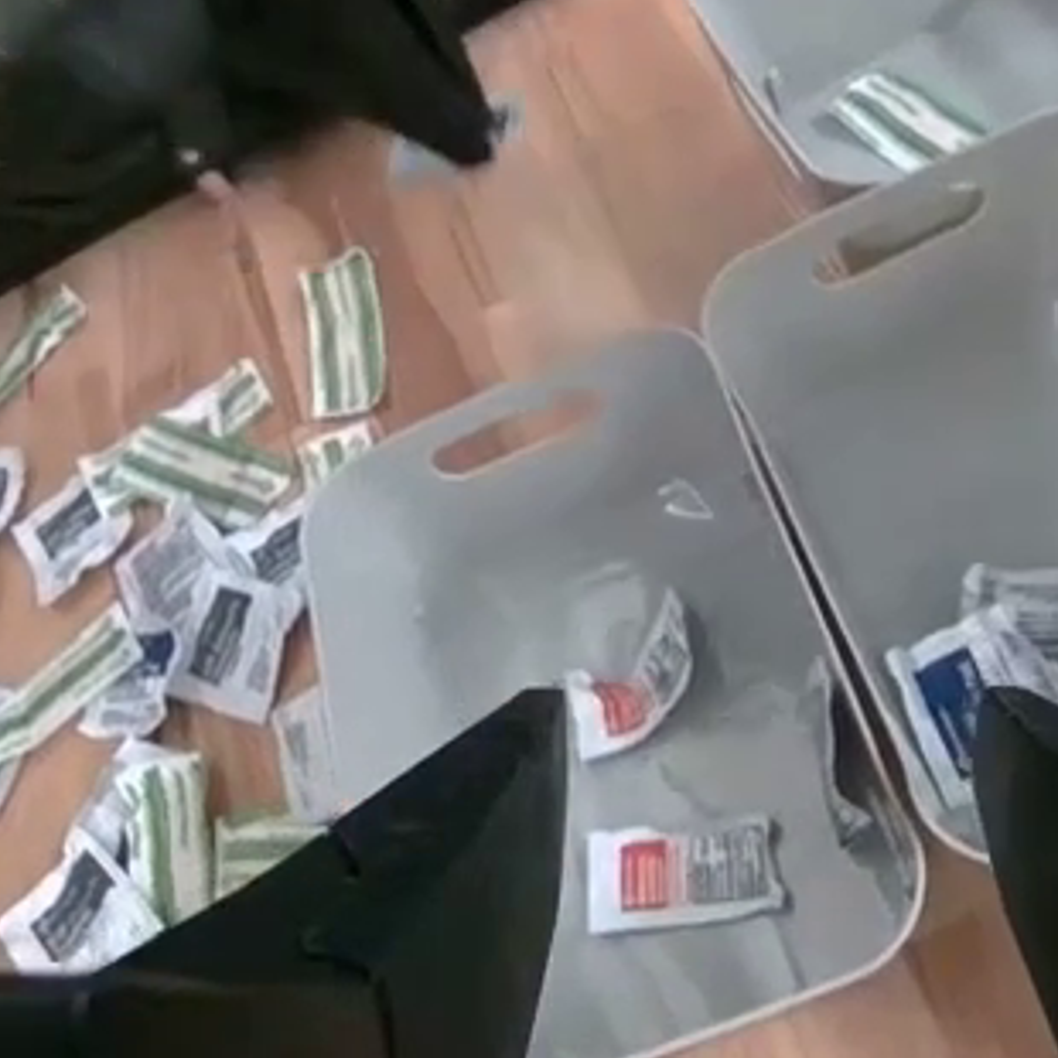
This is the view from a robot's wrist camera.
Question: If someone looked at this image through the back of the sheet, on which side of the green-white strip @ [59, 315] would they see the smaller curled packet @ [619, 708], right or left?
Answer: left

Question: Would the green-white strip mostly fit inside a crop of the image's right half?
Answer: no

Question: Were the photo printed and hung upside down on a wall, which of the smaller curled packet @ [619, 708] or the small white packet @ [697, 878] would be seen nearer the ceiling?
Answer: the small white packet

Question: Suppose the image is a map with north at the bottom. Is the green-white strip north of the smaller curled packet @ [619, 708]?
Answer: no

